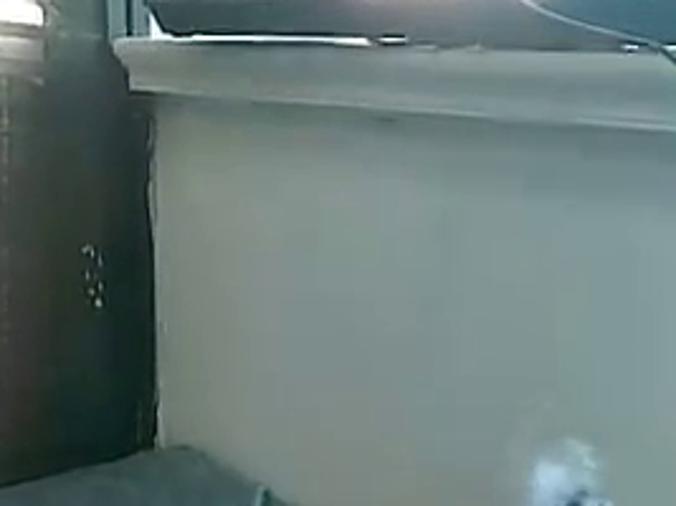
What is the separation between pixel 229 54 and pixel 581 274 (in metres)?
0.222

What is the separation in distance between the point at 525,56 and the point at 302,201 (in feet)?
0.663

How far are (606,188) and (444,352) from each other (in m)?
0.134

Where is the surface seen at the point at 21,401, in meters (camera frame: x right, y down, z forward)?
(-0.194, 0.091, 0.700)

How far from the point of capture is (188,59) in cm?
63.1

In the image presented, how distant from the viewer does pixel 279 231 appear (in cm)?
65.6

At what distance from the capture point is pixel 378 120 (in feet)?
1.896

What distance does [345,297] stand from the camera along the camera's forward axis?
24.72 inches

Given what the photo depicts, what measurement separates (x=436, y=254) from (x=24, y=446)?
0.992 ft

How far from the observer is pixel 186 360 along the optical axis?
0.743 m

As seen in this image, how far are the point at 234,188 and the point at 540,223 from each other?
0.722ft

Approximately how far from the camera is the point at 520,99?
0.478m

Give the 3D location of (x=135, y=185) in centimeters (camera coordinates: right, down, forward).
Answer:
(-12.7, -4.2, 72.2)

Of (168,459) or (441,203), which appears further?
(168,459)

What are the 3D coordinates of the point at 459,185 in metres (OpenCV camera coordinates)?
(0.059, -0.032, 0.552)

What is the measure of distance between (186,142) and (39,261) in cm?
11.4

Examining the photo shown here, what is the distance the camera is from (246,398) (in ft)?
2.316

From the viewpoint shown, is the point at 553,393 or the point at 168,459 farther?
the point at 168,459

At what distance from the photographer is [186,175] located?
709 millimetres

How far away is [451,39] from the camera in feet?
1.616
